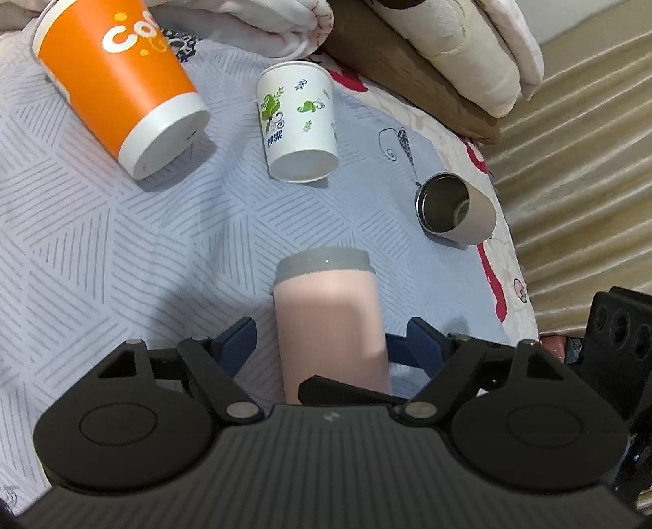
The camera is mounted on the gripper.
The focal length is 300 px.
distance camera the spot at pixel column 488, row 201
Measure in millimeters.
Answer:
351 millimeters.
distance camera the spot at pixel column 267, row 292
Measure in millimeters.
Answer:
188 millimeters.
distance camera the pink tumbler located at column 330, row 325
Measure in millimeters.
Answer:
147 millimeters.
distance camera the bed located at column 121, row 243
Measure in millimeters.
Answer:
136 millimeters.
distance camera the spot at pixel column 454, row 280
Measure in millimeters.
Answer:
363 millimeters.
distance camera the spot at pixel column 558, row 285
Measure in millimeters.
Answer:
770 millimeters.
